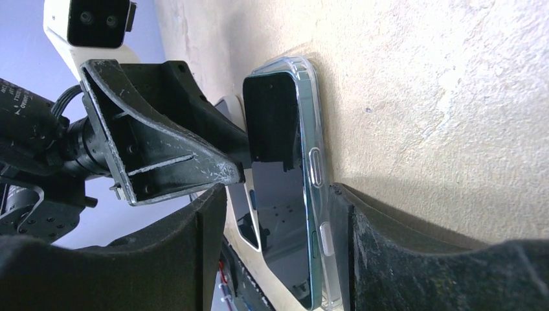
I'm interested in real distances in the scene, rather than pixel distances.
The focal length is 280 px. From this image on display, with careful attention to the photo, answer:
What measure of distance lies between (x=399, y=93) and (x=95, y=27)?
0.214 meters

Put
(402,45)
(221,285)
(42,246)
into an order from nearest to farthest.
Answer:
1. (42,246)
2. (402,45)
3. (221,285)

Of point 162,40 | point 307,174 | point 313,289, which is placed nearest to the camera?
point 307,174

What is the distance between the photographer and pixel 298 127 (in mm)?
142

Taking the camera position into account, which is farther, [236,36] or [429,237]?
[236,36]

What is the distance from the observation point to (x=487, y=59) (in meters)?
0.074

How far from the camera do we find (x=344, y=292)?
11.1 centimetres

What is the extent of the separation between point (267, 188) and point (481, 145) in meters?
0.127

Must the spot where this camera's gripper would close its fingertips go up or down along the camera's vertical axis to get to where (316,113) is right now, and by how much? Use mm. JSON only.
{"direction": "up", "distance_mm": 39}

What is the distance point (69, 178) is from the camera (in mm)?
260

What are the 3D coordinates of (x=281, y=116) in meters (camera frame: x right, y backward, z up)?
(0.001, -0.154, 0.024)

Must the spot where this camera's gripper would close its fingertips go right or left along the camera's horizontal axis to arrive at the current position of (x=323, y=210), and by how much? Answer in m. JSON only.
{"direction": "right", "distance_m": 0.025}

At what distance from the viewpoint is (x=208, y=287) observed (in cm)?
11.1

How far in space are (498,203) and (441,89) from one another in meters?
0.037

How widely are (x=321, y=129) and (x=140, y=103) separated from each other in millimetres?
117

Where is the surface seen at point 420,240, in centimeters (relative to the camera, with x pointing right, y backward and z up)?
(3.8, -7.6, -2.2)

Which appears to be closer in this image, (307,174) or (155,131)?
(307,174)

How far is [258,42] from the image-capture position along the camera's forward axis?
0.195 metres

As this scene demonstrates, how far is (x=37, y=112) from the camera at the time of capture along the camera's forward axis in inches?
8.50

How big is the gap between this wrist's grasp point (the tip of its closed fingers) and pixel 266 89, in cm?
5.7

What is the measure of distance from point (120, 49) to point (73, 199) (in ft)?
0.481

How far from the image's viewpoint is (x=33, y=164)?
223mm

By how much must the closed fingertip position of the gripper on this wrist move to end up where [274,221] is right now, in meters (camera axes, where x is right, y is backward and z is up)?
(-0.002, -0.040, -0.026)

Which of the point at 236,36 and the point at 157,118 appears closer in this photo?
the point at 157,118

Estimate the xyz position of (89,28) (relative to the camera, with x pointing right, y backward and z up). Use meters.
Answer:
(-0.135, -0.198, 0.093)

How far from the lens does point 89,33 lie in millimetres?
199

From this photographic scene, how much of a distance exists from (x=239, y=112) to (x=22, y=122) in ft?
0.534
